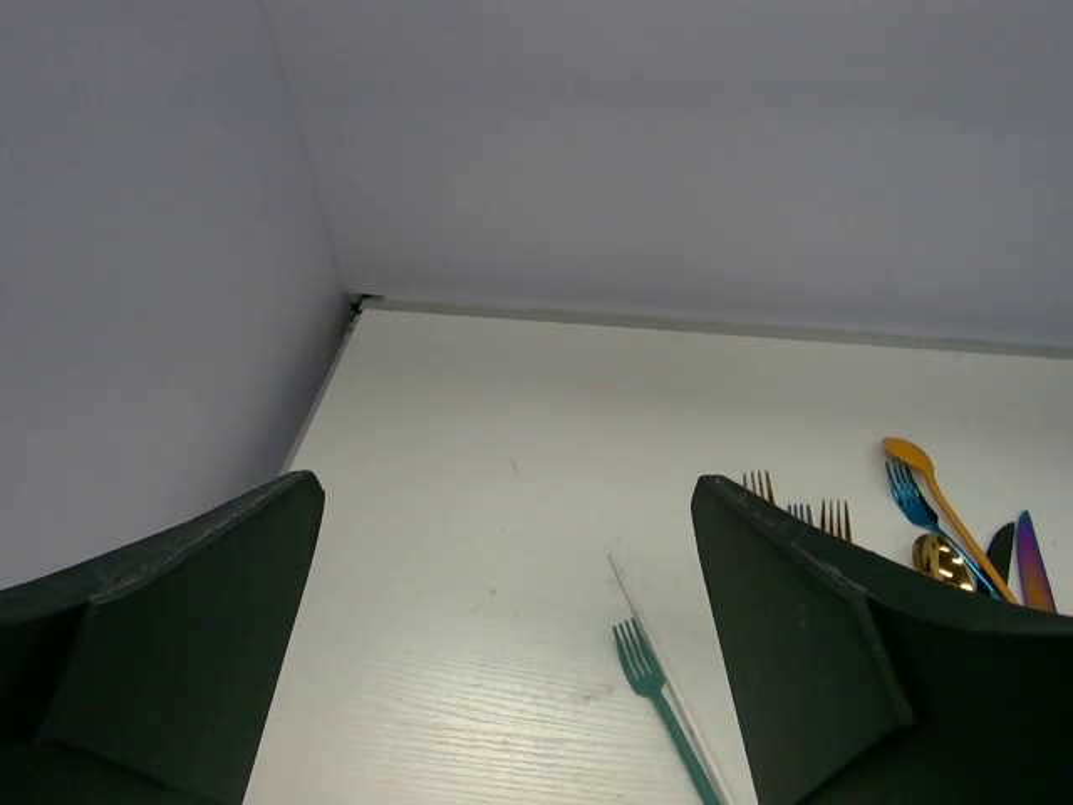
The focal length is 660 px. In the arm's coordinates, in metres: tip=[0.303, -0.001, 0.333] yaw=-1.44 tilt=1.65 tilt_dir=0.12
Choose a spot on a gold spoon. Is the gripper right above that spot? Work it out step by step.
Gold spoon: pixel (936, 560)
Going straight down, the gripper lands: below the picture
Gap right in the picture ≈ 0.288 m
Gap up in the picture ≈ 0.156 m
Picture right, in the arm's axes = (cos(yaw), sin(yaw)) = (cos(-1.44), sin(-1.44)) = (0.130, -0.991)
Picture up, in the arm's axes = (-sin(yaw), cos(yaw)) = (0.991, 0.130)
Move = gap right × picture right + gap up × picture up = 0.288 × (0.130, -0.991) + 0.156 × (0.991, 0.130) = (0.192, -0.265) m
Goal = tip + move = (0.303, -0.001) + (0.192, -0.265) = (0.495, -0.266) m
Distance to move = √(0.192² + (-0.265)²) = 0.327 m
Lined up (within 0.02 m)? 0.327 ≥ 0.02, so no
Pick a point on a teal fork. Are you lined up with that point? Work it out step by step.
Teal fork: pixel (642, 669)
Going straight down, the gripper lands: below the picture
Gap right in the picture ≈ 0.072 m
Gap up in the picture ≈ 0.089 m
Picture right, in the arm's axes = (cos(yaw), sin(yaw)) = (cos(-1.44), sin(-1.44)) = (0.130, -0.991)
Picture up, in the arm's axes = (-sin(yaw), cos(yaw)) = (0.991, 0.130)
Move = gap right × picture right + gap up × picture up = 0.072 × (0.130, -0.991) + 0.089 × (0.991, 0.130) = (0.098, -0.060) m
Goal = tip + move = (0.303, -0.001) + (0.098, -0.060) = (0.401, -0.061) m
Distance to move = √(0.098² + (-0.060)²) = 0.115 m
Lined up (within 0.02 m)? 0.115 ≥ 0.02, so no
